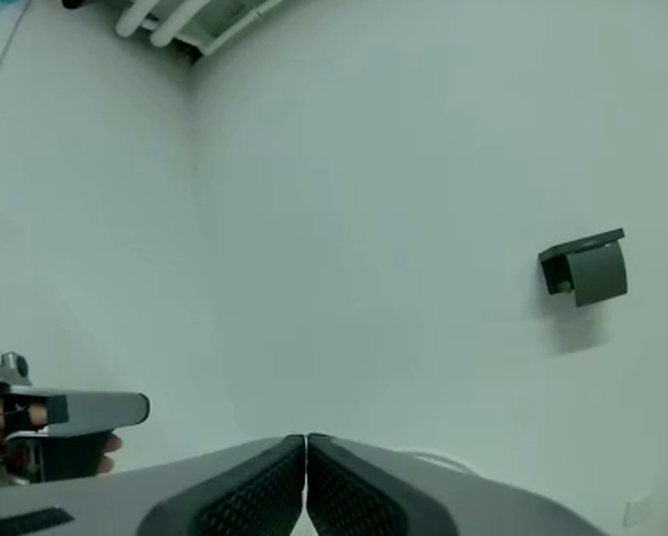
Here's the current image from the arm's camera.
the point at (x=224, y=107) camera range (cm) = 107
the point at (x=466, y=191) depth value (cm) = 63
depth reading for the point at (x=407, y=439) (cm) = 61
